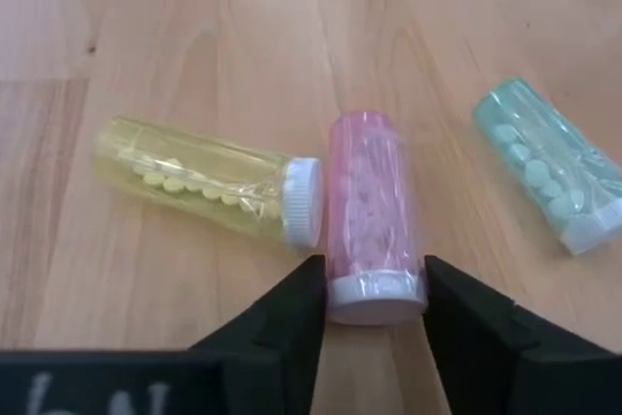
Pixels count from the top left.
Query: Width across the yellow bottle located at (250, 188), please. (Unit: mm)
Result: About 24 mm.
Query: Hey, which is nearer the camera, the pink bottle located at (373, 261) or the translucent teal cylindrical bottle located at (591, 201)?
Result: The pink bottle.
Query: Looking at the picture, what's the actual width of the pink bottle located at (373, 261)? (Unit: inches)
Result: About 1 in.
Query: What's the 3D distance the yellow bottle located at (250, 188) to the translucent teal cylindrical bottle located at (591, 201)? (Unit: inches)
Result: About 4 in.
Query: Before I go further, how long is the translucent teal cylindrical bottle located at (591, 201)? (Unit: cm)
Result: About 6 cm.
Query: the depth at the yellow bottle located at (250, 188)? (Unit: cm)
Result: About 11 cm.
